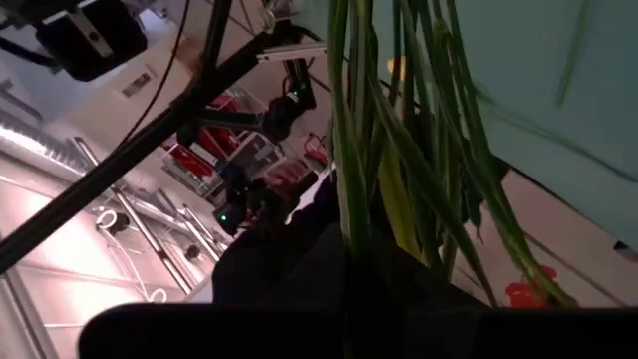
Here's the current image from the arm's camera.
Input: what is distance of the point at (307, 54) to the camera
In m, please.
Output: Looks like 0.628m.
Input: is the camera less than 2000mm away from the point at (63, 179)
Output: no
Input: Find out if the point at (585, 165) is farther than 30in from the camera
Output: no
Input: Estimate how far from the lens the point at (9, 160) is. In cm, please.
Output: Maybe 383.0cm.
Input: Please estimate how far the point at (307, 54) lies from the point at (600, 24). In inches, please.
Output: They're about 17.9in apart.
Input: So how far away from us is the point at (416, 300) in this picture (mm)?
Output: That's 60mm.
